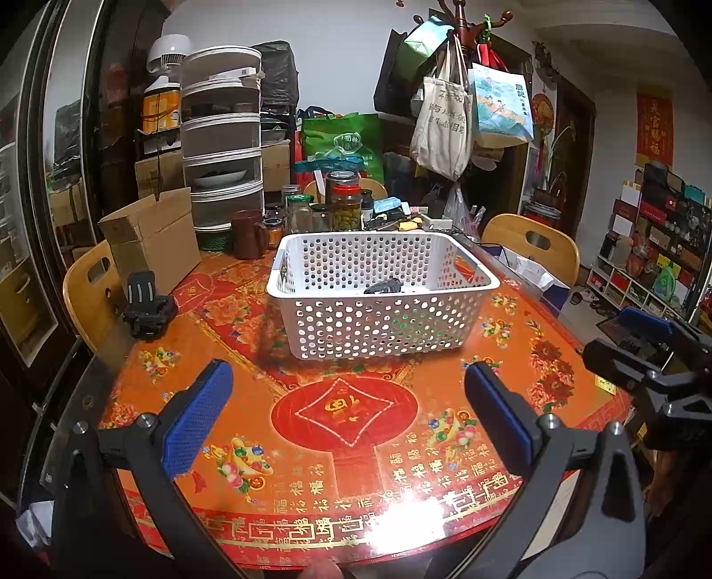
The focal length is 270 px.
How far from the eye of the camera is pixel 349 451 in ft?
0.858

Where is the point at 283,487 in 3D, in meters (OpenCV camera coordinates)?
(-0.066, 0.210, 0.218)

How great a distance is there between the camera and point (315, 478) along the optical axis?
9.08 inches

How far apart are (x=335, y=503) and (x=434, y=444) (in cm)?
13.0

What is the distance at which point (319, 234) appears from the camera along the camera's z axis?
481 millimetres

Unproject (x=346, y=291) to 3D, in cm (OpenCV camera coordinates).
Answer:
(-0.3, 1.8, 53.0)

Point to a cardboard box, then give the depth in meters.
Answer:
(151, 240), 0.435 meters

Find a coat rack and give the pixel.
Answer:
(465, 35)

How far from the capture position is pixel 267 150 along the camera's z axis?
1.005m

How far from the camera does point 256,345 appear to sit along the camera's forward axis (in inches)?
15.94

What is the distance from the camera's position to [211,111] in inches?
22.86

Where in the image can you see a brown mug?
(249, 234)

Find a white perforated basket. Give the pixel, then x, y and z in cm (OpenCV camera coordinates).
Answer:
(307, 328), at (-5.1, 5.6, 33.1)

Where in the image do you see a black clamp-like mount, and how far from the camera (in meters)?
(146, 307), 0.384 meters

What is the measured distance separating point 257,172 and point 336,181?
235 mm

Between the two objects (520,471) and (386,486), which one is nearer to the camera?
(520,471)

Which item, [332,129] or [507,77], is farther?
[332,129]

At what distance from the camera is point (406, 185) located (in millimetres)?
1338

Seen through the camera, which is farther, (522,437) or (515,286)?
(515,286)

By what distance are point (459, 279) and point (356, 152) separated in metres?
0.963

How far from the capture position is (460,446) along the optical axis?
25.8 centimetres

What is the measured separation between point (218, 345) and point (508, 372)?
0.458 metres
